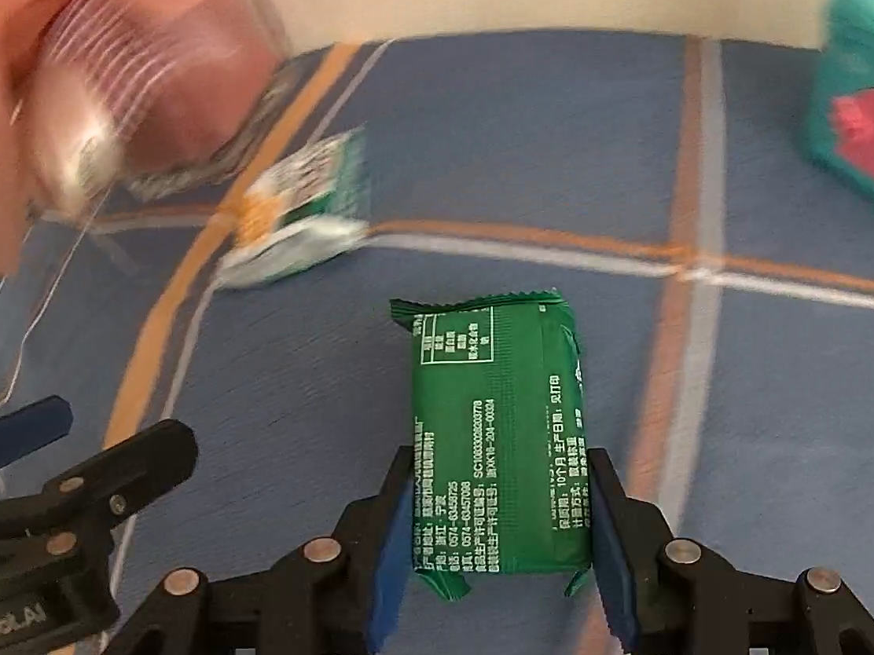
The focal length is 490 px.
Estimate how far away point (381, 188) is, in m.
0.192
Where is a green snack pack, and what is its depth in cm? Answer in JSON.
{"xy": [497, 382], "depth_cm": 11.6}
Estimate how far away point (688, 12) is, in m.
0.200
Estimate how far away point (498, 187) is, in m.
0.177
